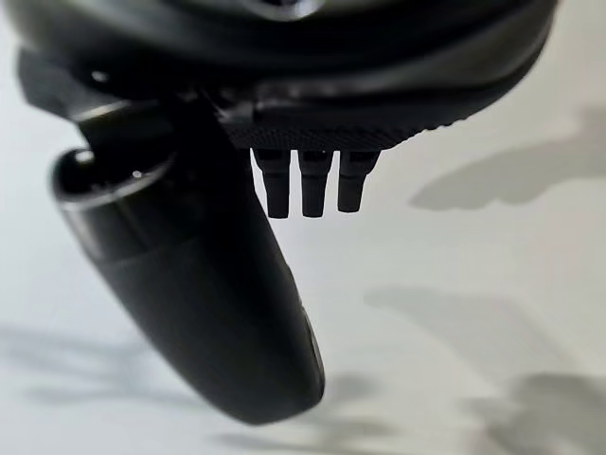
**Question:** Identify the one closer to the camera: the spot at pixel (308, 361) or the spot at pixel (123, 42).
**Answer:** the spot at pixel (123, 42)

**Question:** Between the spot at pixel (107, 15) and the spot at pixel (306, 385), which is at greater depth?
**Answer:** the spot at pixel (306, 385)

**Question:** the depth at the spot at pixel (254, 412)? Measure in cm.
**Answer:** around 9.3 centimeters

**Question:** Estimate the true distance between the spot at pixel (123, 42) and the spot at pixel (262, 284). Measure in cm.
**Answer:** around 5.1 centimeters

